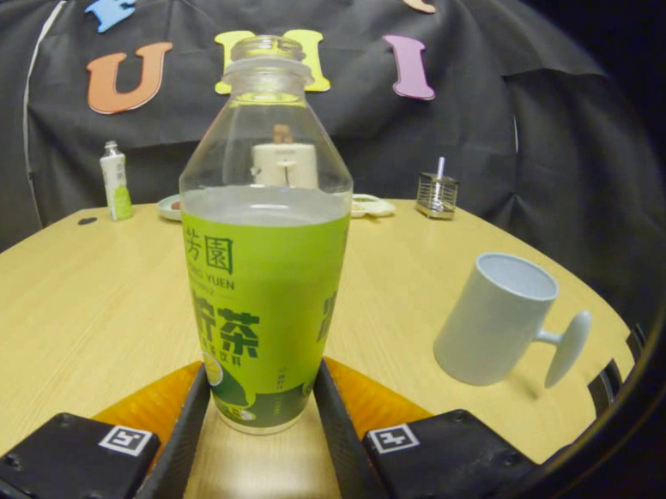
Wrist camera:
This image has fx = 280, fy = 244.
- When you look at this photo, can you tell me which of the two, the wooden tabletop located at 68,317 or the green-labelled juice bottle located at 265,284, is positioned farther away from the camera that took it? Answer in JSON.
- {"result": "wooden tabletop"}
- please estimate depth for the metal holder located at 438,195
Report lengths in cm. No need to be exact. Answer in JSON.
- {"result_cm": 60}
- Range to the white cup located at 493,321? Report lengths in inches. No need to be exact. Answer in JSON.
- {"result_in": 6}
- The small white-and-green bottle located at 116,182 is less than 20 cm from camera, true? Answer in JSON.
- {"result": false}
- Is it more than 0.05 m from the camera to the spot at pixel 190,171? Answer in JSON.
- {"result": true}
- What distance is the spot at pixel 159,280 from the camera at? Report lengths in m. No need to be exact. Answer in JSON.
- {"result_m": 0.27}
